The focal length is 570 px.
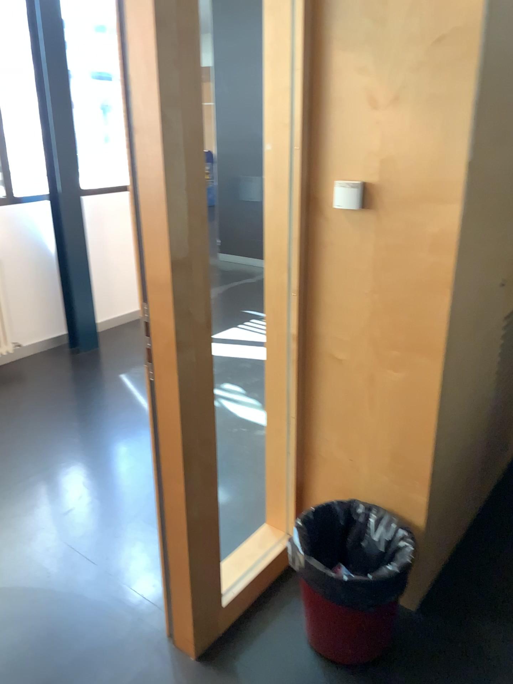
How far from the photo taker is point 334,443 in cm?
197

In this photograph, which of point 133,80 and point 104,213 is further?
point 104,213

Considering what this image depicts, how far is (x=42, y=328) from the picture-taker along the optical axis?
4.18 m

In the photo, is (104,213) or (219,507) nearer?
(219,507)

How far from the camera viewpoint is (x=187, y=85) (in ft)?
4.17

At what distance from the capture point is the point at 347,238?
5.61ft

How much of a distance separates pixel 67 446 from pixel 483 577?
2.03 m

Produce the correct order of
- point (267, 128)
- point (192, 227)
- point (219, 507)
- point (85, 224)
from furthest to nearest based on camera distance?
1. point (85, 224)
2. point (219, 507)
3. point (267, 128)
4. point (192, 227)

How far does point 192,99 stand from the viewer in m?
1.29

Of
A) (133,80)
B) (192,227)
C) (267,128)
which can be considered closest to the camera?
(133,80)

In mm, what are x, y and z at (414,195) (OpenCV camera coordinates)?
(431, -379, 1547)

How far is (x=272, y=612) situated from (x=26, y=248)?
3048mm

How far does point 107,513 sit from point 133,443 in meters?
0.56

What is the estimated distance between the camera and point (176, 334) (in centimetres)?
148

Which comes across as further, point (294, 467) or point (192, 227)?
point (294, 467)

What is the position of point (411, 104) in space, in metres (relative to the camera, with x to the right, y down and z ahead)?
(0.41, -0.60, 1.48)

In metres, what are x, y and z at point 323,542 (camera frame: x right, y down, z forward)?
(0.23, 0.71, 1.95)

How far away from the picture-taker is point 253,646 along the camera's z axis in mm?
1815

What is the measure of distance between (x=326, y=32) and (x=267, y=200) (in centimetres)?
50

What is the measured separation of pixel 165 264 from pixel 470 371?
1.10 m

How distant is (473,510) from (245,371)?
1.17m

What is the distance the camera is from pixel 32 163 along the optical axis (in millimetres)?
3822

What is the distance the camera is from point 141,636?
1.85 m
